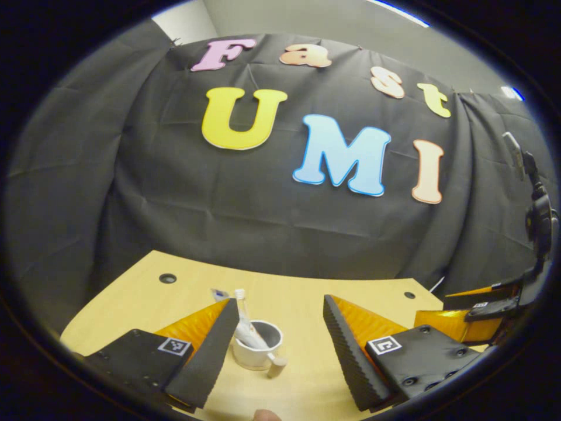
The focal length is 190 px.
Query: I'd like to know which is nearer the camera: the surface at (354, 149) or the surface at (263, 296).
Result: the surface at (263, 296)
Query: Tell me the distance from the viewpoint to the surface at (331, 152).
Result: 75.9 centimeters
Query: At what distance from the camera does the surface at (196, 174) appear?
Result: 75.3 centimeters
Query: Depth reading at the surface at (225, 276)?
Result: 61.1 centimeters
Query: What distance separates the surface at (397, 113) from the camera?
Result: 71.6 centimeters
